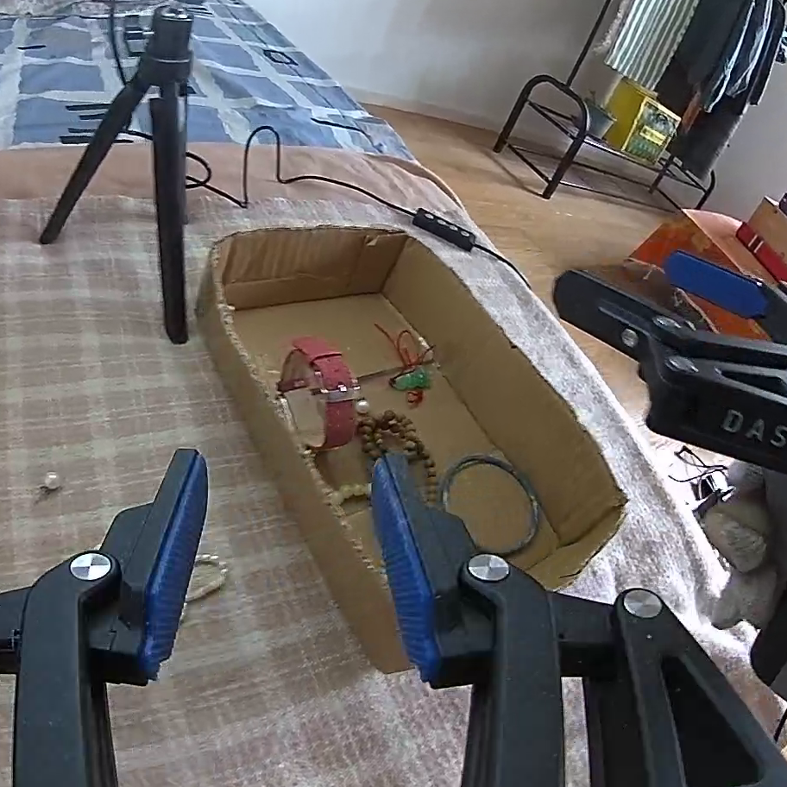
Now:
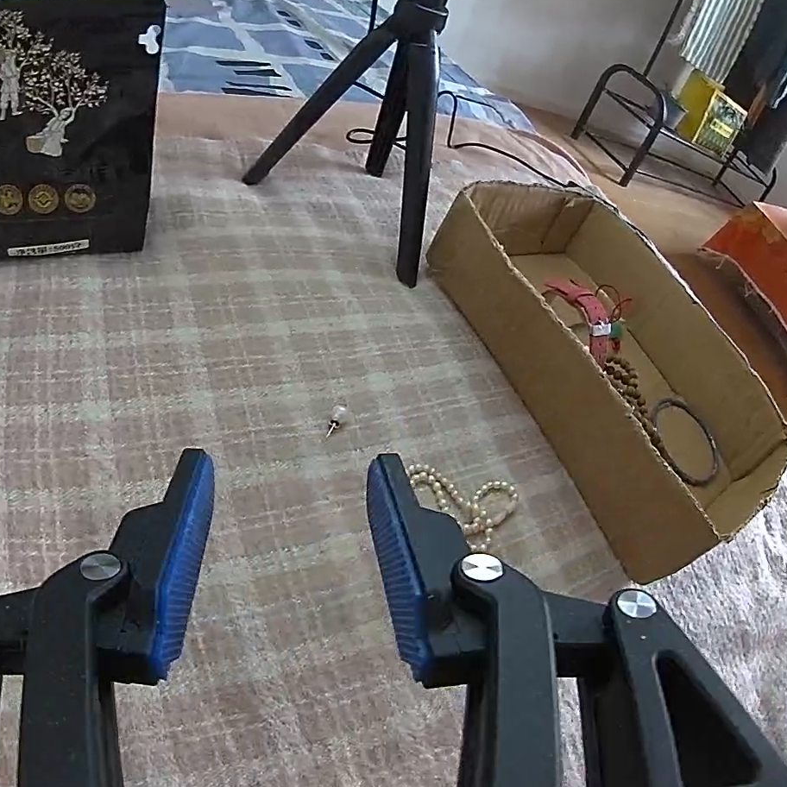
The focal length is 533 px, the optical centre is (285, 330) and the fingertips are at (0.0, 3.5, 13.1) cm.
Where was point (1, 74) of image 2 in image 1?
out of view
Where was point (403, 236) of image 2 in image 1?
[166, 292]
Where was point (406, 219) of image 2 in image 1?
[165, 275]
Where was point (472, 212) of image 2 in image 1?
[211, 270]
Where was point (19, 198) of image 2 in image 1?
out of view
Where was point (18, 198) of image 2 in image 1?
out of view
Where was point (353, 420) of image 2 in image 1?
[67, 486]
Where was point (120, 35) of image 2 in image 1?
out of view
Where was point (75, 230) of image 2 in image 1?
out of view
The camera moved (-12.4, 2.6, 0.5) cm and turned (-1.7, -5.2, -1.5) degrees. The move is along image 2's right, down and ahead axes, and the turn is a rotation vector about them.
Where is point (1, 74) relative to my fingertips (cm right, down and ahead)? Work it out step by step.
Same point in image 1: out of view, so can't triangulate
Depth ≈ 20.3 cm
Right of the camera ≈ -13.3 cm
Down from the camera ≈ -12.0 cm
Offset = (right, down, depth) - fingertips = (-13.3, -12.0, 20.3) - (0.0, 3.5, 13.1) = (-13.3, -15.5, 7.2) cm
If I closed now, would that point be between the fingertips? no
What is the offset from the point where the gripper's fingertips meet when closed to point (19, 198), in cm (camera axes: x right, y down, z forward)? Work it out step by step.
Same point in image 1: out of view, so can't triangulate
Depth ≈ 24.5 cm
Right of the camera ≈ -13.8 cm
Down from the camera ≈ -6.9 cm
Offset = (right, down, depth) - fingertips = (-13.8, -6.9, 24.5) - (0.0, 3.5, 13.1) = (-13.8, -10.4, 11.4) cm
If I closed now, would that point be between the fingertips? no
